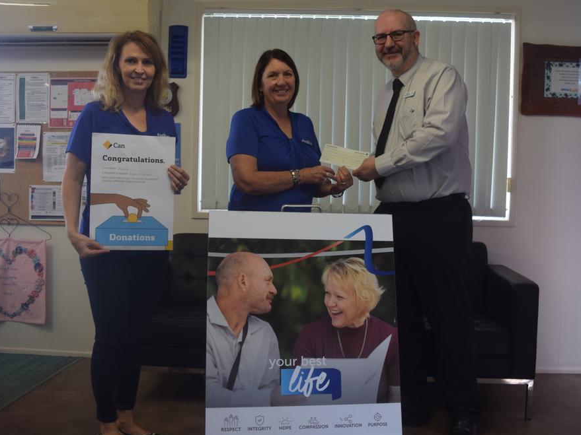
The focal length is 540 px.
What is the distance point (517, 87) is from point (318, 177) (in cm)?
197

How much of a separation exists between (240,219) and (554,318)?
256 cm

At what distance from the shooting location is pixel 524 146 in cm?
336

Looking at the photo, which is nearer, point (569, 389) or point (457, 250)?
point (457, 250)

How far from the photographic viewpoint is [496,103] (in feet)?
11.0

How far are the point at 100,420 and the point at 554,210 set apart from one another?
2.84 m

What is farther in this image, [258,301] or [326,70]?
[326,70]

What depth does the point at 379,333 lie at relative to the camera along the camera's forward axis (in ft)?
5.35

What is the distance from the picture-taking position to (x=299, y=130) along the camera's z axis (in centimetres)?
211

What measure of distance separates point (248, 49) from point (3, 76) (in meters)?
1.59

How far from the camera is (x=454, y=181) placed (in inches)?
87.4

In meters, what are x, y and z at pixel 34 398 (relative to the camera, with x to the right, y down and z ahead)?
(-1.28, 0.91, 2.67)

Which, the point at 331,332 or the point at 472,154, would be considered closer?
the point at 331,332

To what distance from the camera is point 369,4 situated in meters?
3.31

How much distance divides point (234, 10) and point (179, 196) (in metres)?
1.22

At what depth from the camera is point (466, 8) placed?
330 centimetres

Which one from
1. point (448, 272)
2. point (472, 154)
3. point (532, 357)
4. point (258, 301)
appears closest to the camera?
point (258, 301)

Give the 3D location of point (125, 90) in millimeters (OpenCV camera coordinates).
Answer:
(-593, -458, 1914)

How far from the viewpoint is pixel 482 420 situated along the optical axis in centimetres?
257

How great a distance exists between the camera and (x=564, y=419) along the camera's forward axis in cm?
260

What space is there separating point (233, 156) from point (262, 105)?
24 centimetres

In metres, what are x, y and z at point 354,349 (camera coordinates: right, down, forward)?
(0.19, 0.39, 1.61)

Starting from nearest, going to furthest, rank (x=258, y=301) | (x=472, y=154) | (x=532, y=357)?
1. (x=258, y=301)
2. (x=532, y=357)
3. (x=472, y=154)
